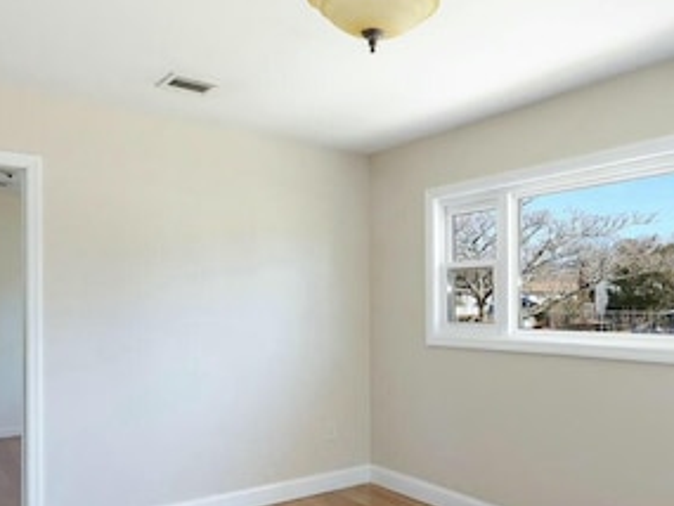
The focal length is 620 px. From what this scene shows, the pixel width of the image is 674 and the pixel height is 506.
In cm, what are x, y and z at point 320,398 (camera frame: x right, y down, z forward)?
(-9, 105, 440)

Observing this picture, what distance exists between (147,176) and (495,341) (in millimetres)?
2282

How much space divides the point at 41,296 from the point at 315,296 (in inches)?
66.6

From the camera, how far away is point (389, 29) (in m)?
1.94

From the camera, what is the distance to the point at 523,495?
3319mm

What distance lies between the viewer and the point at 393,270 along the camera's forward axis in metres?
4.47

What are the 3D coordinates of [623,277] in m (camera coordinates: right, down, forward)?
(1.49, 0.13, 3.06)

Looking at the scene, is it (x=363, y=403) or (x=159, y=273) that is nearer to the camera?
(x=159, y=273)

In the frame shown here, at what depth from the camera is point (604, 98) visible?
3046mm

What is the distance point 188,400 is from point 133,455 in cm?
43

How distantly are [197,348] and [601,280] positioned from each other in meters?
2.44

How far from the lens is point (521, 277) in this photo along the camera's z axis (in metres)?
3.67

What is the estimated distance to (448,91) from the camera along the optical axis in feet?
10.8

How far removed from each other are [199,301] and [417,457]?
1.77 m

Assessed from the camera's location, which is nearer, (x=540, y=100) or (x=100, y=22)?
(x=100, y=22)

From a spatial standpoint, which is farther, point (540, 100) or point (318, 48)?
point (540, 100)

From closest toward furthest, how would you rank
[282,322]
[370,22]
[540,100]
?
[370,22]
[540,100]
[282,322]

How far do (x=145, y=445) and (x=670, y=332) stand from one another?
2.97m

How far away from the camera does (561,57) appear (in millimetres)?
2791

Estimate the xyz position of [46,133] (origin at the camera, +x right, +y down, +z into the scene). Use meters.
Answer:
(-1.53, -0.62, 3.59)

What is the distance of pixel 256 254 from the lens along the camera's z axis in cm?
421

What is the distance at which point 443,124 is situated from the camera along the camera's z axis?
3904 mm

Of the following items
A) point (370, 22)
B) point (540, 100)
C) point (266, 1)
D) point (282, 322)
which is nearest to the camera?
point (370, 22)
